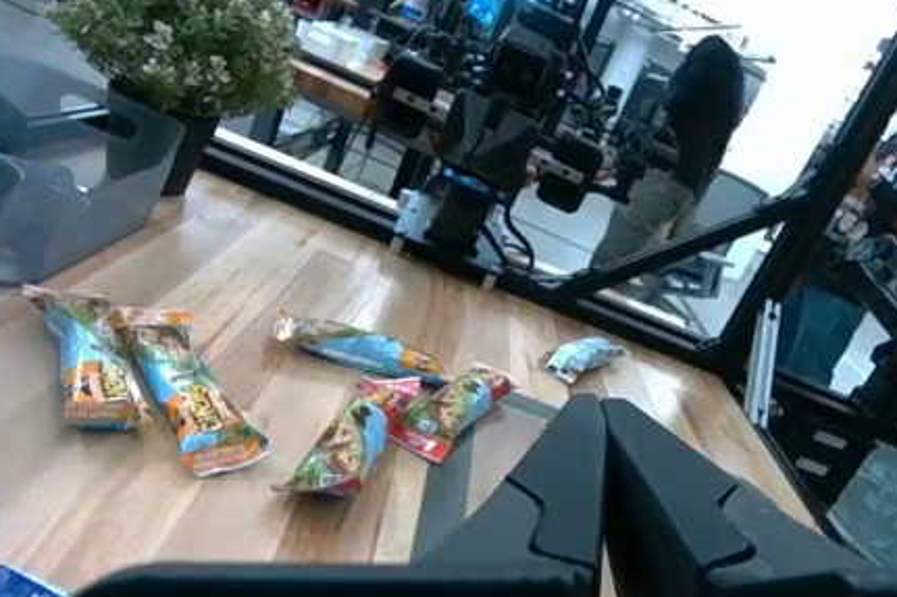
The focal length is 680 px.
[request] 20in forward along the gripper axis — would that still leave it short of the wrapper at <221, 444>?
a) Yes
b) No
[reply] b
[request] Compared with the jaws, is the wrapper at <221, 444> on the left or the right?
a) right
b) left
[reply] b
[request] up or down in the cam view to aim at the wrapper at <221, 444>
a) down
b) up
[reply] a
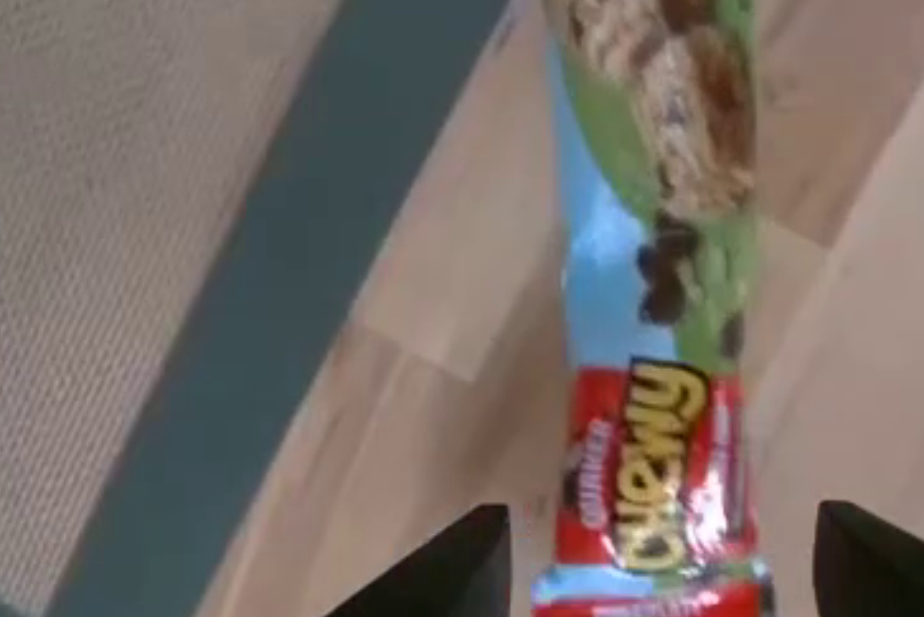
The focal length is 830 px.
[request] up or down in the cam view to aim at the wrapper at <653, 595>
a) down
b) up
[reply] a
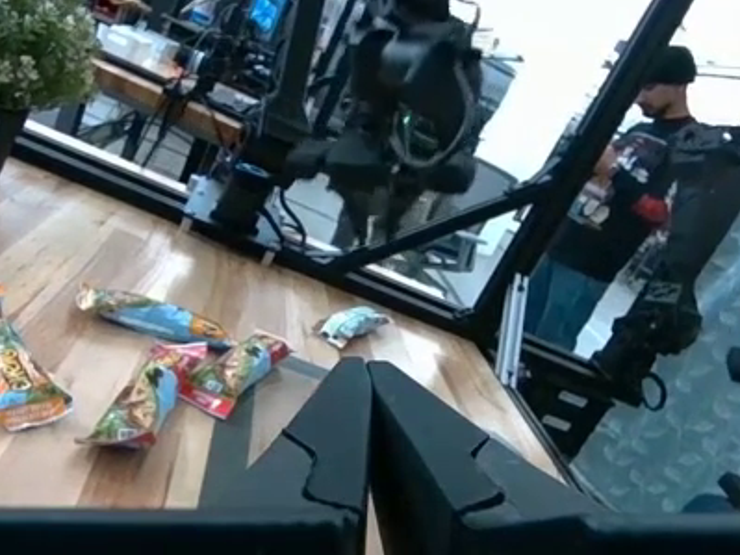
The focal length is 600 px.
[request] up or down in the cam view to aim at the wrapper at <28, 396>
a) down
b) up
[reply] a
